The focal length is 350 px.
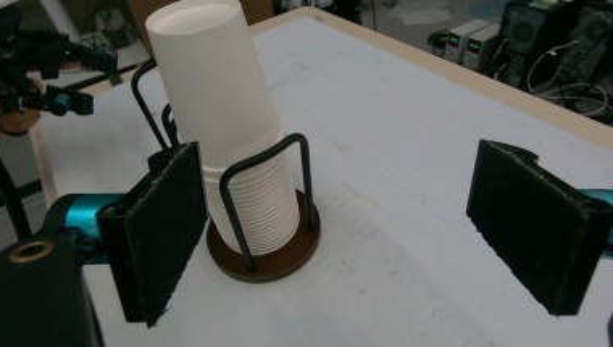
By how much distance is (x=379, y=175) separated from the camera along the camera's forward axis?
375 mm

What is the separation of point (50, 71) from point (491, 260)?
49.3 centimetres

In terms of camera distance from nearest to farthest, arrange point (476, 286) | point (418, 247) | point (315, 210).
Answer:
point (476, 286), point (418, 247), point (315, 210)

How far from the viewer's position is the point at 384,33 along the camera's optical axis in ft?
7.052

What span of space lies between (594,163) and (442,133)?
0.151 metres

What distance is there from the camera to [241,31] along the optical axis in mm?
196

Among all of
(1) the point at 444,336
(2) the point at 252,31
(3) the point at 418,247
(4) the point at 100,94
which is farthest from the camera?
(2) the point at 252,31

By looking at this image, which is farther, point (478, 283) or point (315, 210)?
point (315, 210)

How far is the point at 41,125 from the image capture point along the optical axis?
52.2 cm

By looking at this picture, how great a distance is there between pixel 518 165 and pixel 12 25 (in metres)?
0.463

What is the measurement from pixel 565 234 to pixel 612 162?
1.258 feet

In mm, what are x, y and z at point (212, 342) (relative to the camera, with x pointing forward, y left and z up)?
(265, 72, -130)

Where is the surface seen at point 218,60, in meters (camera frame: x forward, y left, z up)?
(0.190, 0.047, 0.061)

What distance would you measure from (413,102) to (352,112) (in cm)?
8.2

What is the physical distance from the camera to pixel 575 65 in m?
1.431

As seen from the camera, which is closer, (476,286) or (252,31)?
(476,286)

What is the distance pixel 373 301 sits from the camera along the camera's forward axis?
27.6 cm

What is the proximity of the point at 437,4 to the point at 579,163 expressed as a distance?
2.395m

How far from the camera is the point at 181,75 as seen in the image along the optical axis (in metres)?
0.194

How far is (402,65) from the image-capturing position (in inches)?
21.05

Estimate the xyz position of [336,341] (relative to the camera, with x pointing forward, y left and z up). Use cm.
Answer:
(25.7, -2.2, -12.4)

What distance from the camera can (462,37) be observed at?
1.662m

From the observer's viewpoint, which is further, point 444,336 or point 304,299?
point 304,299
